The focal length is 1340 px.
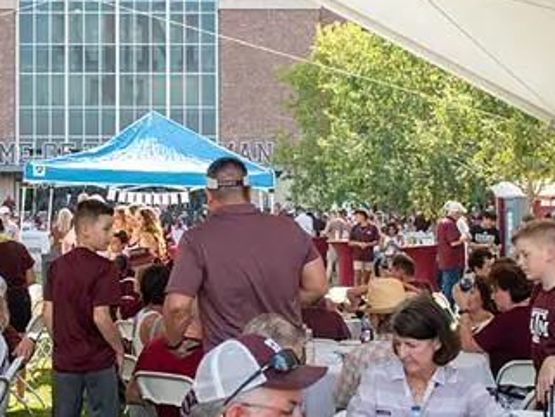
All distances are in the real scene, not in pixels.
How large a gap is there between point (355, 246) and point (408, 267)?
11.3 m

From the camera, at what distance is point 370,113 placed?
1395 inches

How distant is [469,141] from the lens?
31.2m

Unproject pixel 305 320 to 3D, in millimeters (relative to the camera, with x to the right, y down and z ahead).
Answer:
(153, 634, 7559)

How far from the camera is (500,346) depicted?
7510mm

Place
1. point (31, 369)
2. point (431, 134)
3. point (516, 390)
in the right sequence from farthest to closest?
point (431, 134), point (31, 369), point (516, 390)

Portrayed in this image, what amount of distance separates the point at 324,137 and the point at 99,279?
116ft

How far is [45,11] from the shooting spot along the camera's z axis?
2301 inches

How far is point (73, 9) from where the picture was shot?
58.2m

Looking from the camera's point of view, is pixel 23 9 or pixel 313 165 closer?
pixel 313 165

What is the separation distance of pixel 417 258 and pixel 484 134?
2.93 meters

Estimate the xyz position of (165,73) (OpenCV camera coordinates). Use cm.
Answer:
(-495, -590, 5903)

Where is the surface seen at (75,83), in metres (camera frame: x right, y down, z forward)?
(-8.91, -5.47, 58.88)

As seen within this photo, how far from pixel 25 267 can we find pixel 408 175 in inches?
964

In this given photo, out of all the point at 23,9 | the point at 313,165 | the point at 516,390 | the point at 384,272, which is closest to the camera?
the point at 516,390

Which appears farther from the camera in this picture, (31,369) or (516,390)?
(31,369)

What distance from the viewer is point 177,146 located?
18.9m

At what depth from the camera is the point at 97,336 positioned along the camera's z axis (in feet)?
21.8

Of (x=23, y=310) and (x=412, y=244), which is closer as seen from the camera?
(x=23, y=310)

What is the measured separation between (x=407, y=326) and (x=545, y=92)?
9976 mm

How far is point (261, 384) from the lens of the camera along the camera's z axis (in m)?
2.91

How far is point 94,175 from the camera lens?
57.8 ft

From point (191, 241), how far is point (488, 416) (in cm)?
166
